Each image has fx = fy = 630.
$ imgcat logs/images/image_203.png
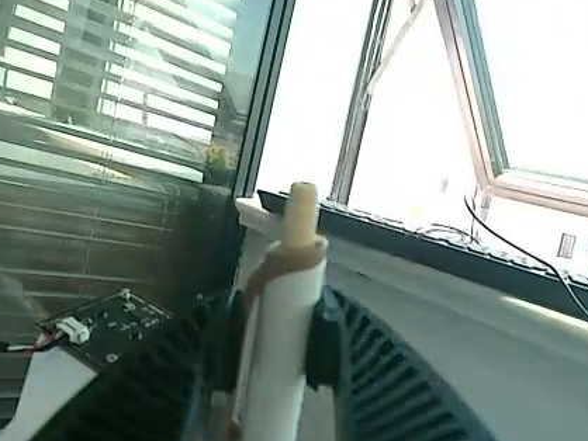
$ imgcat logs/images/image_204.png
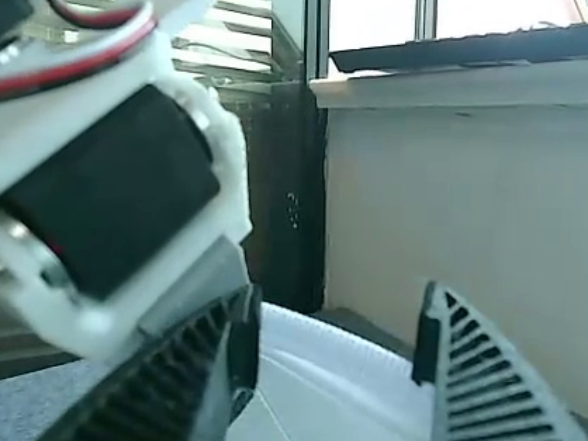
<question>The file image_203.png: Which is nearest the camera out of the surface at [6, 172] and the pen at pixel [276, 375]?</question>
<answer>The pen at pixel [276, 375].</answer>
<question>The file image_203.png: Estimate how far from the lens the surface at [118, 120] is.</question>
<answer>70.5 centimeters.</answer>
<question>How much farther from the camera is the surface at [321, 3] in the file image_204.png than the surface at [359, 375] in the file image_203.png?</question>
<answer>58.9 centimeters.</answer>
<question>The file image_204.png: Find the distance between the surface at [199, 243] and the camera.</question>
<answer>11.0 centimeters.</answer>
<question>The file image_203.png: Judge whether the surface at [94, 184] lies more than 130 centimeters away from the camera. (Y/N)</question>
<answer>N.</answer>
